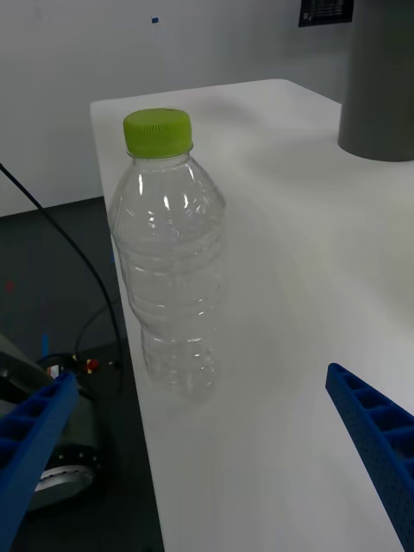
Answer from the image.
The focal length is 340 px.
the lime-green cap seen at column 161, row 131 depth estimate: 6 in
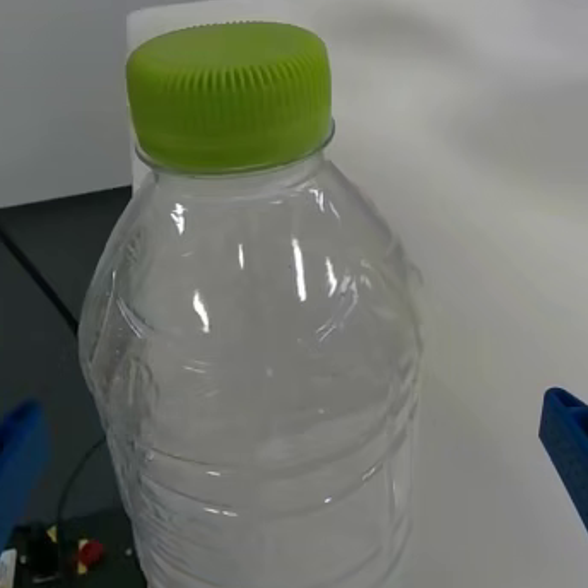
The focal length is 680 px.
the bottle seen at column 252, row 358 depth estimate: 4 in
